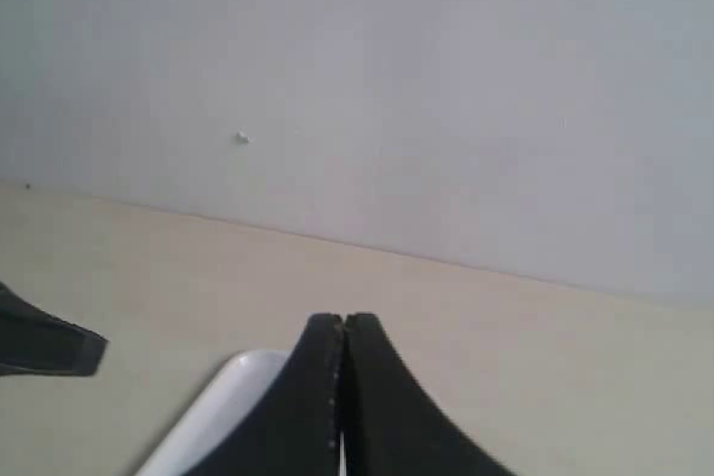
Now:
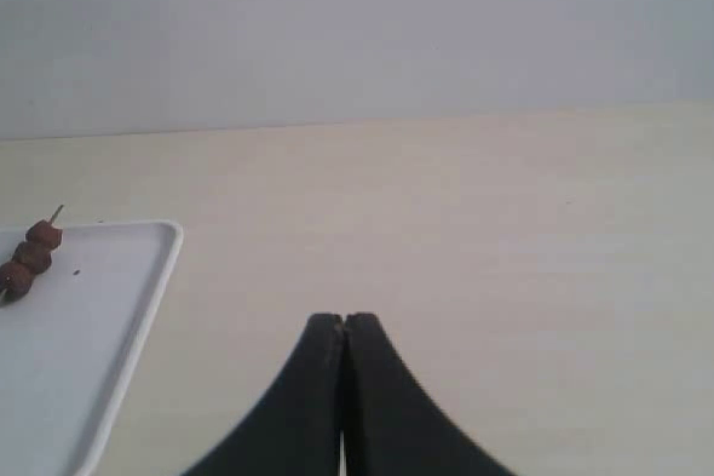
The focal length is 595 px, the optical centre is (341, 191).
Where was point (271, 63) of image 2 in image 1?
[553, 220]
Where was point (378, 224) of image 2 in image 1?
[665, 471]
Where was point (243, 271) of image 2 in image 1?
out of view
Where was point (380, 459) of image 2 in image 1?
on the gripper
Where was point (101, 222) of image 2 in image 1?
hidden
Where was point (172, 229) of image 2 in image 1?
hidden
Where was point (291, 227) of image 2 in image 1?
[557, 439]
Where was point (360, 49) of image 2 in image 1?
[663, 226]
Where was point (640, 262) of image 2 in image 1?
out of view
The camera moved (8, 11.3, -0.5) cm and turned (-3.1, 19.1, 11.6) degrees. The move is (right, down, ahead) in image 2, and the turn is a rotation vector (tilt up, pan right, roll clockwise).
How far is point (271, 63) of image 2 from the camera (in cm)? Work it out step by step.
In image 1: (553, 220)
Lens distortion: small
Without the rotation = (553, 220) rotated by (3.1, -19.1, -11.6) degrees = (346, 166)
Shift in y = 166 - 63 = 103 px
Pixels from centre = 166 - 191 = -25 px
Depth = (focal length * move down - pixels from centre * move ahead) / shift = (595 * 11.3 - (-25) * (-0.5)) / 103 = (6723.5 - 12.5) / 103 = 6711 / 103 = 65.2 cm
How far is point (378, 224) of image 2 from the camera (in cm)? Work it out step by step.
In image 1: (665, 471)
Lens distortion: small
Without the rotation = (665, 471) rotated by (3.1, -19.1, -11.6) degrees = (476, 360)
Shift in y = 360 - 224 = 136 px
Pixels from centre = 360 - 191 = 169 px
Depth = (focal length * move down - pixels from centre * move ahead) / shift = (595 * 11.3 - 169 * (-0.5)) / 136 = (6723.5 - (-84.5)) / 136 = 6808 / 136 = 50.1 cm
